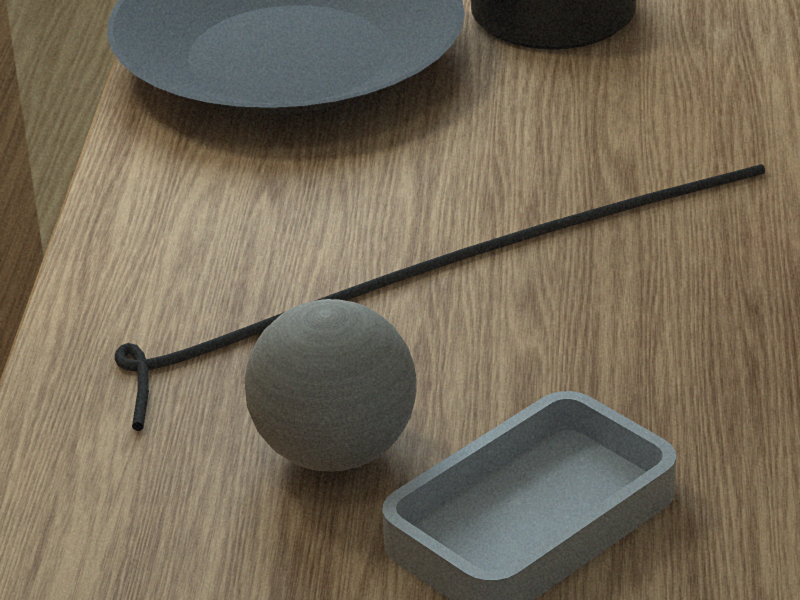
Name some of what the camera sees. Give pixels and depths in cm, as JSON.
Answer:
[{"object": "ball", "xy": [330, 385], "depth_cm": 88.2}]

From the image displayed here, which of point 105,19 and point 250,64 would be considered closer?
point 250,64

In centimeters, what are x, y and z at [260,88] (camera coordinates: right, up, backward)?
(-6.9, 10.4, -116.5)

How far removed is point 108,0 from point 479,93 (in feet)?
6.234

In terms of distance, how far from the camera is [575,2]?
3.859 feet

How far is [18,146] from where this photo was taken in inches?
78.97

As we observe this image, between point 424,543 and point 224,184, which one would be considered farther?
point 224,184

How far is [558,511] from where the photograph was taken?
896 mm

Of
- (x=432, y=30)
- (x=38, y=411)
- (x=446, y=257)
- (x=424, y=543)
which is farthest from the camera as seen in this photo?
(x=432, y=30)

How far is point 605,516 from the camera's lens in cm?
87.2

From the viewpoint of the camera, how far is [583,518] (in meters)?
0.869

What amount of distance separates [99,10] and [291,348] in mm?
2147

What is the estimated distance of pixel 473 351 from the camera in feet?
3.237

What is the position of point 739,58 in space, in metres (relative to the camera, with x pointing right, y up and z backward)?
(0.170, 0.121, -1.181)

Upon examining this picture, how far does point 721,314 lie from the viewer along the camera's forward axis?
3.288 ft

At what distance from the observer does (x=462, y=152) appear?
1117 millimetres

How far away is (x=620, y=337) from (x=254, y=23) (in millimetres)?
325

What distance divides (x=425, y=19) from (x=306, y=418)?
36.5cm
